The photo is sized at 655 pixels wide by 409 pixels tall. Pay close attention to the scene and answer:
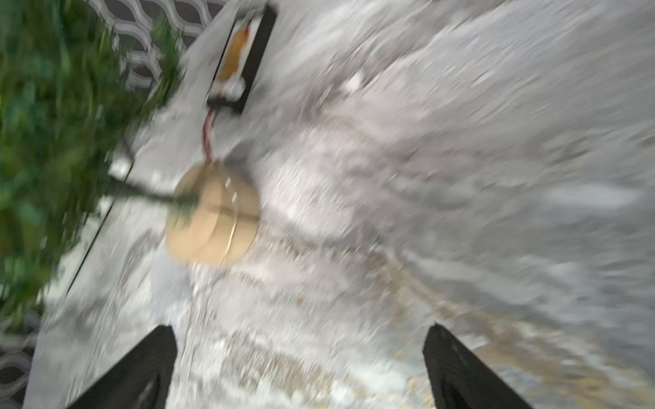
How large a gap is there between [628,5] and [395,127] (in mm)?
135

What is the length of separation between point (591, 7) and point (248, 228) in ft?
0.92

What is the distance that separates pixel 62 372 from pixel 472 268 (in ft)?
2.11

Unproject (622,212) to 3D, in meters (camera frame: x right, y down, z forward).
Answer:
(0.142, 0.003, 0.146)

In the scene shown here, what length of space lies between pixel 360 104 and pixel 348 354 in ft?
0.61

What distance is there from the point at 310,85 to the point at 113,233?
1.431 ft

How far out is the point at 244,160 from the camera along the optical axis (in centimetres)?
31.1

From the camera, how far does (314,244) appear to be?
235 mm

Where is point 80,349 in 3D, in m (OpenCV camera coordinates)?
(-0.404, 0.221, 0.426)

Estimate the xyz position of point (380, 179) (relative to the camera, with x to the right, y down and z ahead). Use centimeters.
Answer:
(4.0, -1.9, 21.6)

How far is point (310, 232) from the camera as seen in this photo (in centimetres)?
24.0

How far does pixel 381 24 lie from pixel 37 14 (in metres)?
0.24

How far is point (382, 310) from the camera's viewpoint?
19.4 cm

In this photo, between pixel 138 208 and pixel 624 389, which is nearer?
pixel 624 389

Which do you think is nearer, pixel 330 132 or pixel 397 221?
pixel 397 221

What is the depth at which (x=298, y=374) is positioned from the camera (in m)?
0.22

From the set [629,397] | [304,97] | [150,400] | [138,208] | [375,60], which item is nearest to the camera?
[150,400]

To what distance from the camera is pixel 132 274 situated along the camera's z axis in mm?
389

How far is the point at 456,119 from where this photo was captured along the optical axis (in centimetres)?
19.6

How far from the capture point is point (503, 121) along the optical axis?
18.0cm

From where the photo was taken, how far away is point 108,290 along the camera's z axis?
1.383ft

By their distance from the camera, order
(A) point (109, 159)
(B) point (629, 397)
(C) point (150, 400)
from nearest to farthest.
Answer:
(C) point (150, 400) → (B) point (629, 397) → (A) point (109, 159)

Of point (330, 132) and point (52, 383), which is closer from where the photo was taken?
point (330, 132)
